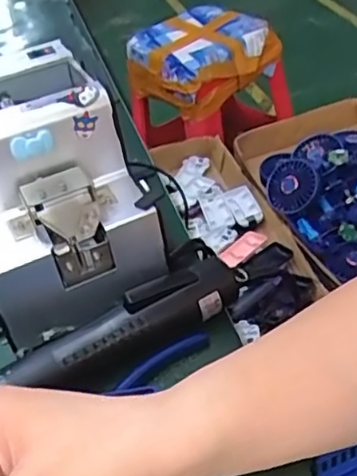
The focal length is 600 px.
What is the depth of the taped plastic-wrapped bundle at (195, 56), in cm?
149.1
